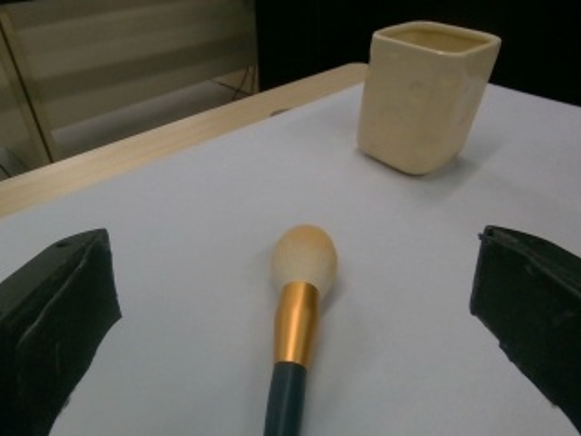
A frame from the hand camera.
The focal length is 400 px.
Question: Are the camera and the cream cup at <425, 97> separated by more than 20cm? (yes/no)
Answer: Yes

Question: What is the Euclidean distance between the cream cup at <425, 97> and the point at <511, 158>?
Answer: Looks like 14.1cm.

Question: Checking: how far is the point at <284, 356> from my camera right now?
Answer: Approximately 19.1cm.

Question: camera to the point at <511, 158> distance pls
Answer: Maybe 39.7cm.

Question: Can you see whether the point at <155, 173> or the point at <138, 324> is farther from the camera?
Answer: That would be the point at <155, 173>.

Question: how far the point at <28, 235> from the point at <131, 247>
Answer: It's about 8.1cm.

Question: Is distance camera to the point at <28, 235> smaller than 50cm? (yes/no)
Answer: Yes

Question: Give an estimate of the distance between the point at <235, 244> and the point at <138, 324>.
Answer: That's roughly 8.7cm.

